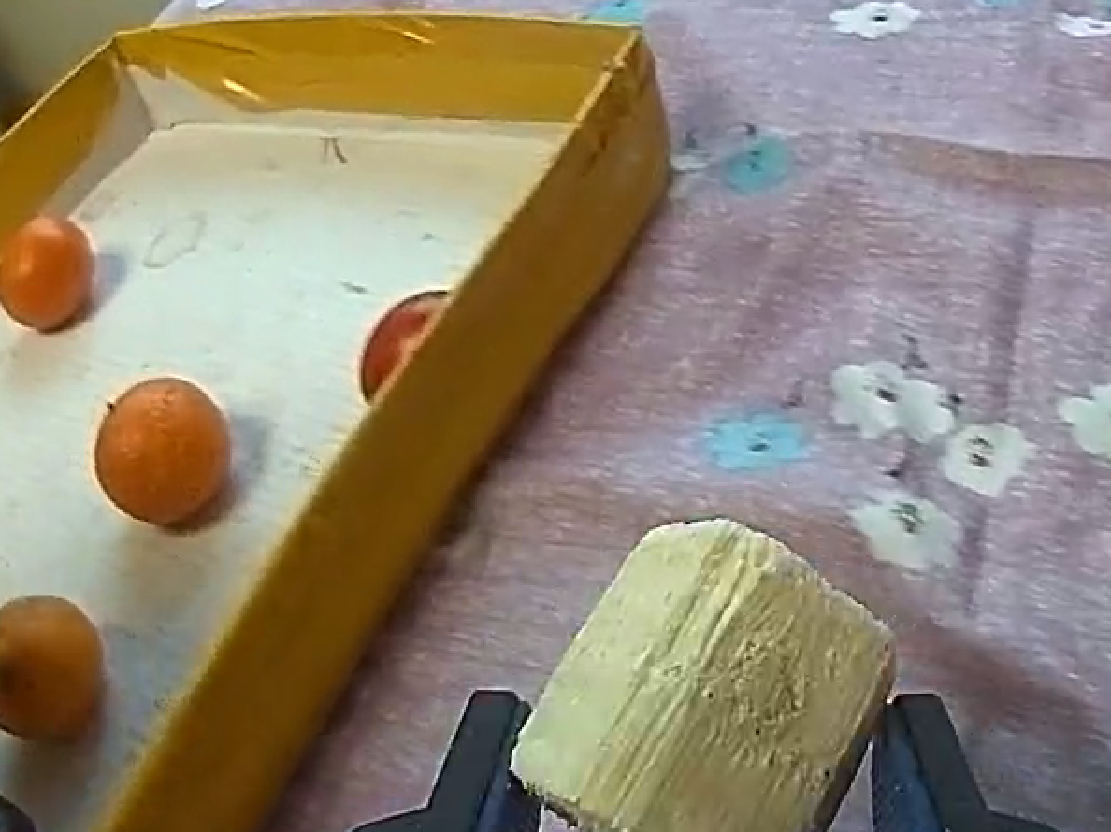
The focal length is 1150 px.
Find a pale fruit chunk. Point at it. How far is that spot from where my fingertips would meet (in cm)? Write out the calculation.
Where the fingertips would meet: at (702, 743), depth ≈ 12.9 cm
Pale fruit chunk: at (706, 711), depth ≈ 9.9 cm
Ahead = object depth − fingertip depth = 9.9 − 12.9 = -3.0 cm
Right of the fingertips ≈ 0.0 cm
Down from the fingertips ≈ -1.2 cm
Total distance = √(ahead² + right² + down²) = √((-3.0)² + 0.0² + (-1.2)²) = 3.2 cm
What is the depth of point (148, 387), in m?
0.249
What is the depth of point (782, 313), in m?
0.254
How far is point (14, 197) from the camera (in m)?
0.344
